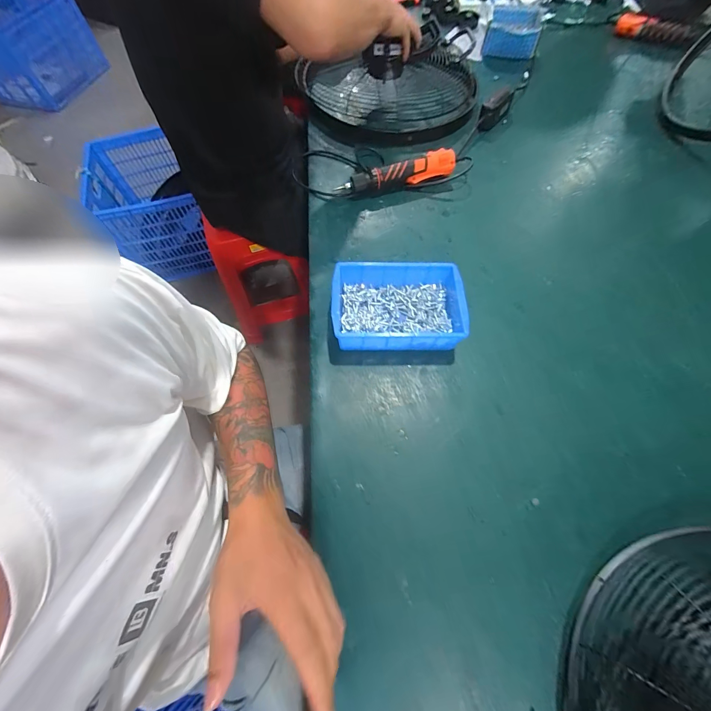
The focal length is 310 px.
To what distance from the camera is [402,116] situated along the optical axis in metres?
0.696

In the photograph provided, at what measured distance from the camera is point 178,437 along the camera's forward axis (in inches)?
10.02

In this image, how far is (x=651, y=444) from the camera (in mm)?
450

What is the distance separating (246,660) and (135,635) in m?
0.305

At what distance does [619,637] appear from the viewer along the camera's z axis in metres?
0.331

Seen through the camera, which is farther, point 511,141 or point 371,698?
point 511,141

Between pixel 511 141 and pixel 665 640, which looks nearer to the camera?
pixel 665 640

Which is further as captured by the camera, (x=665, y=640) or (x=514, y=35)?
(x=514, y=35)

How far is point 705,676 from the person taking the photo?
29.4 centimetres

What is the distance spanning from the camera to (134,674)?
262 mm

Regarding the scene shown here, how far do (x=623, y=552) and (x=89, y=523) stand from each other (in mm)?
541

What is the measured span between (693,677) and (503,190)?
2.462 feet

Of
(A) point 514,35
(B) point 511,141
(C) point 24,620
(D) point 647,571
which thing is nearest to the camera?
(C) point 24,620

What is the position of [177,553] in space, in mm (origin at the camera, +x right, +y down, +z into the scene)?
(-159, 177, 279)

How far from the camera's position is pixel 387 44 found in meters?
0.669

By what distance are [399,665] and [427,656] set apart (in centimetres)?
3.3

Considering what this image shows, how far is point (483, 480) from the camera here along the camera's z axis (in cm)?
41.9

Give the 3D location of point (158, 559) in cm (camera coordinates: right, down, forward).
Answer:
(-16.1, 16.6, 25.5)

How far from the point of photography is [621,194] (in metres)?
0.663

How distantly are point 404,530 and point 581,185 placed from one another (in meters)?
0.777

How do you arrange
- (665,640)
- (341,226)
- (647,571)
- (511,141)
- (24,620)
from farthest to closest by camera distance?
1. (511,141)
2. (341,226)
3. (647,571)
4. (665,640)
5. (24,620)

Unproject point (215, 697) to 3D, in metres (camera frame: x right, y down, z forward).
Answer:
(-0.098, 0.239, 0.218)

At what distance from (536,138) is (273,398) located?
1131 mm
